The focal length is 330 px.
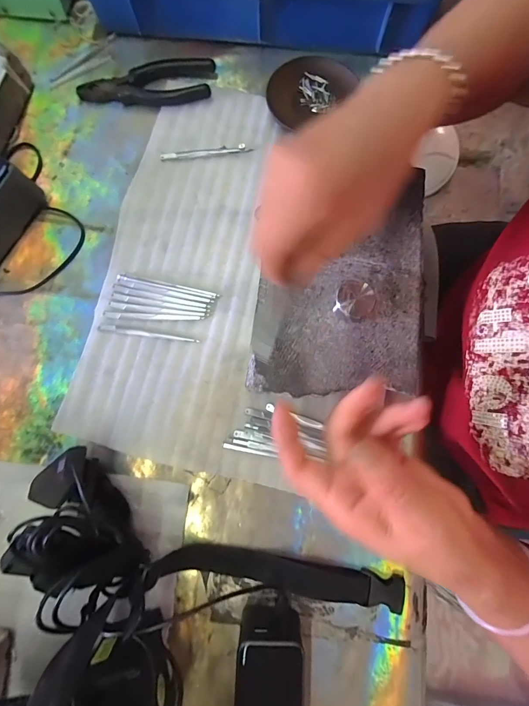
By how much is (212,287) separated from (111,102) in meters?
0.278

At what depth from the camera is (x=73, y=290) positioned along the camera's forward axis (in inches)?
14.35

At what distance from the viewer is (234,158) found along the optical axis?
0.383 metres

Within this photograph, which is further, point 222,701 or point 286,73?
point 286,73

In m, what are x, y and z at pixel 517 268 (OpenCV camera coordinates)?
(0.183, -0.061, 0.232)

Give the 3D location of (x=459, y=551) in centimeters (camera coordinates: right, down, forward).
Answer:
(10.5, 10.6, 18.1)

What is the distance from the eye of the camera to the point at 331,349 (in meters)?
0.296

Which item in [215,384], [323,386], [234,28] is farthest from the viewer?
[234,28]

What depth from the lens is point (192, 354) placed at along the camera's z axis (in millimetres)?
348

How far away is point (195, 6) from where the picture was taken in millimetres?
366

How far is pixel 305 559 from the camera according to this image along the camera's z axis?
325 mm

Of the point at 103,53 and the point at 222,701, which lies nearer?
the point at 222,701

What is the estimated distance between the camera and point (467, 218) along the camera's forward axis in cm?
97.9

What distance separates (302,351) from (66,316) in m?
0.261

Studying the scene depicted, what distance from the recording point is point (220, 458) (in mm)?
333

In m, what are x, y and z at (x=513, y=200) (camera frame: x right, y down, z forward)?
(0.729, -0.447, 0.933)

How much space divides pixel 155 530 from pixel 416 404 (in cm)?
27.2

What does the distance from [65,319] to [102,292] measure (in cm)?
4.9

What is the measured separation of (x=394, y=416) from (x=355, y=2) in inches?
17.56

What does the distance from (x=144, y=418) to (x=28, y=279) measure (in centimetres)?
20.7

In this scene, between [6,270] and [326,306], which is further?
[6,270]

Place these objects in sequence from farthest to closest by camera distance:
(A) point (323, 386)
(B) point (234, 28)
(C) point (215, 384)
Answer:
(B) point (234, 28)
(C) point (215, 384)
(A) point (323, 386)

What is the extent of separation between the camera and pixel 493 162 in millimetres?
993
